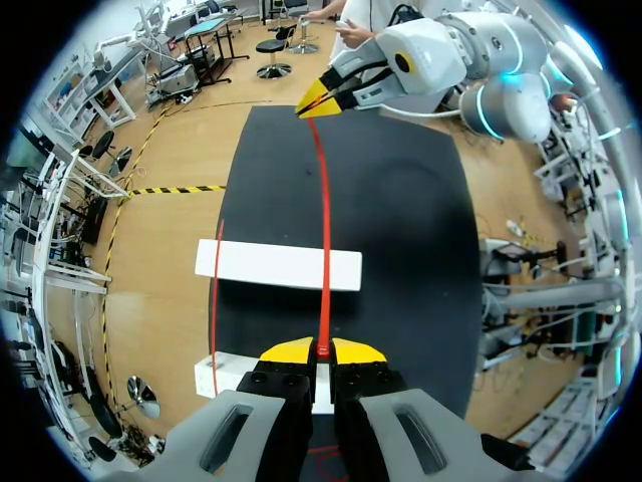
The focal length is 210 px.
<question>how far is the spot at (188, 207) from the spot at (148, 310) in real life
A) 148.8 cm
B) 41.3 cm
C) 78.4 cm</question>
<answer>C</answer>
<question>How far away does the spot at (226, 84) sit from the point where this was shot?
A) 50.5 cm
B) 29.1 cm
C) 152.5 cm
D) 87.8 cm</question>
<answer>C</answer>
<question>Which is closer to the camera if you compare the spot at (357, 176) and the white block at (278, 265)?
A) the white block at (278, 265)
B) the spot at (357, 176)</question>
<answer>A</answer>
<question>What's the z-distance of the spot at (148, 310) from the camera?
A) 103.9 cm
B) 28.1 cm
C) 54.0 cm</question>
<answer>A</answer>
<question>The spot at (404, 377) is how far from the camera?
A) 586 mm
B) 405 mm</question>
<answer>B</answer>
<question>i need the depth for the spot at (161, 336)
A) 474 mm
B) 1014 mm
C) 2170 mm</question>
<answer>B</answer>
